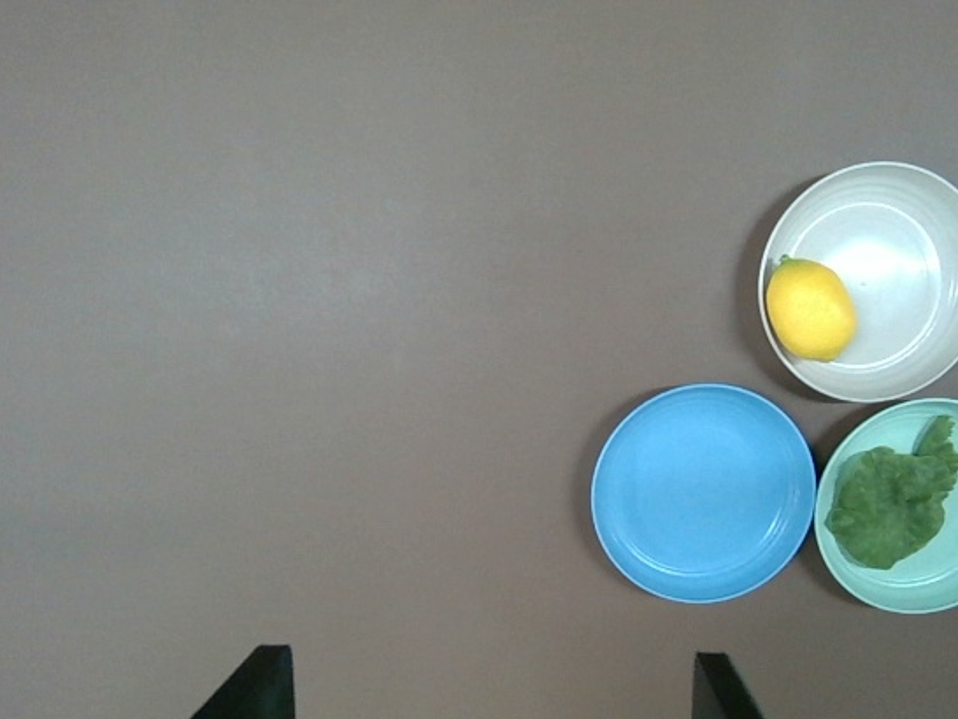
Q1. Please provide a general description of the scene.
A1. Three round dishes rest on a plain greyish-brown surface, grouped toward the right side of the view. A white dish holds a lemon, a pale green dish holds a leafy green item, and a blue dish is empty. Two dark gripper fingers are visible at the bottom edge.

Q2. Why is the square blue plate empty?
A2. The blue plate is round rather than square, and nothing in the photo shows why it is empty.

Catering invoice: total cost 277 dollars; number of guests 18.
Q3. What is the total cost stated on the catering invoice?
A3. The total cost stated on the catering invoice is 277 dollars.

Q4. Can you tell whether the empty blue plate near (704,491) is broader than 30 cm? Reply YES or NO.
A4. NO

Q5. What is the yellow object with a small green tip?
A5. A lemon.

